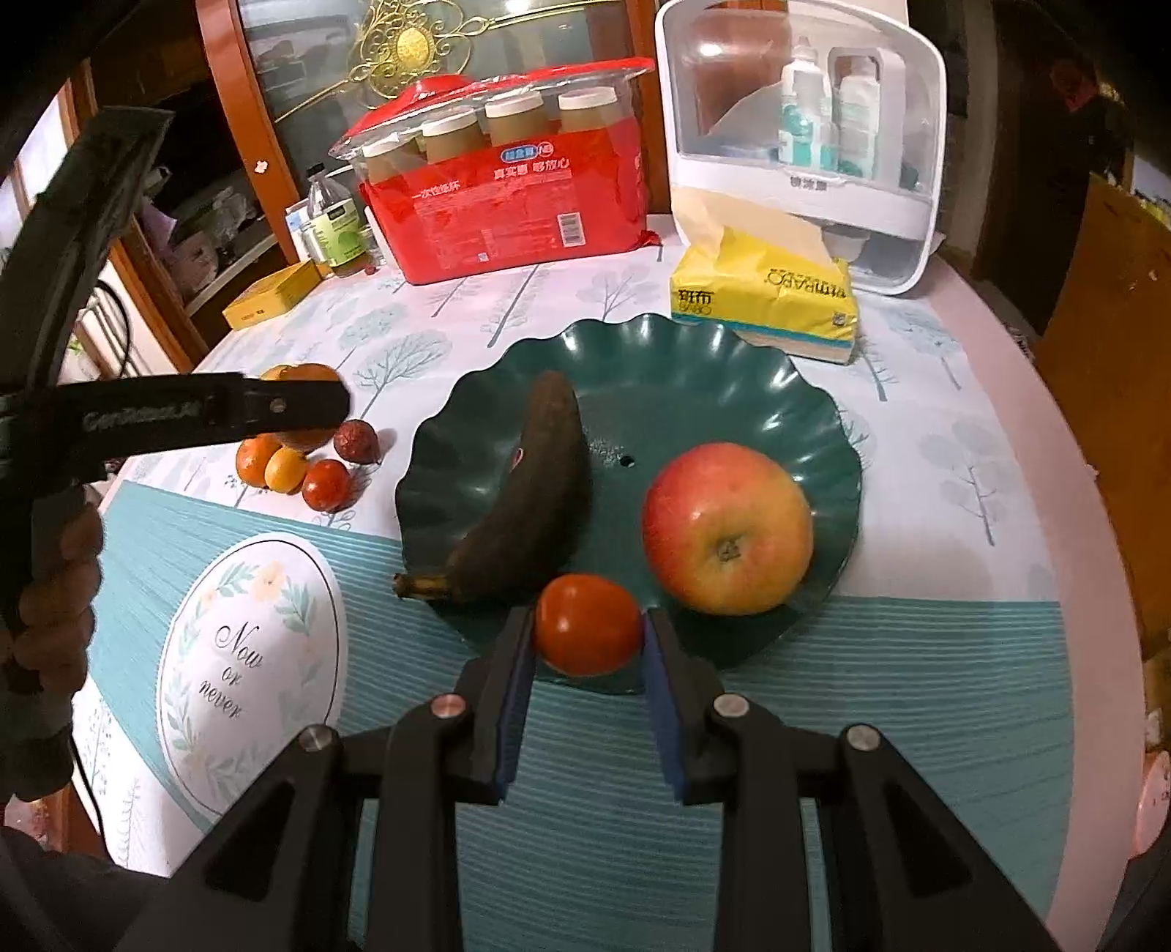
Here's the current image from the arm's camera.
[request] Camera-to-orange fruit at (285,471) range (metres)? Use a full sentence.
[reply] The distance between the lens and the orange fruit at (285,471) is 0.267 metres.
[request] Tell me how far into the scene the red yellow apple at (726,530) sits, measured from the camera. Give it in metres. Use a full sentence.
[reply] The camera sees the red yellow apple at (726,530) at a depth of 0.152 metres.
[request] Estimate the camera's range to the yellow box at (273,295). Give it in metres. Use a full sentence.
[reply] From the viewpoint of this photo, the yellow box at (273,295) is 0.510 metres away.
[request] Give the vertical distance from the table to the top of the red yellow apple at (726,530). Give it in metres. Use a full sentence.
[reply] The top of the red yellow apple at (726,530) is 0.064 metres above the table.
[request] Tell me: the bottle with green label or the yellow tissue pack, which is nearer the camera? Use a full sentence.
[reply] Looking at the bottle with green label and the yellow tissue pack, the camera sits closer to the yellow tissue pack.
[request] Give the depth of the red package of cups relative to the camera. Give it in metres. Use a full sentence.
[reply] The red package of cups has a depth from the camera of 0.335 metres.
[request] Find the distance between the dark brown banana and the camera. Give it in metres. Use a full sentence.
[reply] The dark brown banana is at a depth of 0.194 metres.
